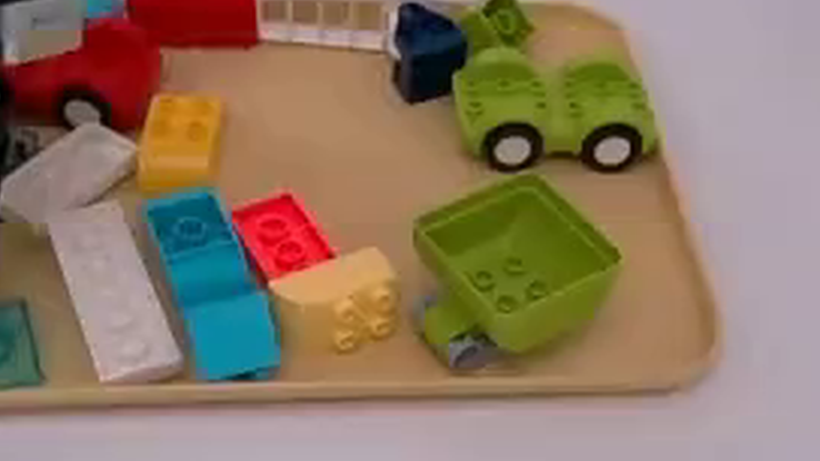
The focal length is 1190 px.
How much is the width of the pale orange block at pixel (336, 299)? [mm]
47 mm
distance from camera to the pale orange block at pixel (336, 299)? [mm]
458 mm
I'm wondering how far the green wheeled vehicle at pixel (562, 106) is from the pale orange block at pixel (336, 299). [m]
0.174 m
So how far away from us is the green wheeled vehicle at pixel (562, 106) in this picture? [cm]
56.7 cm
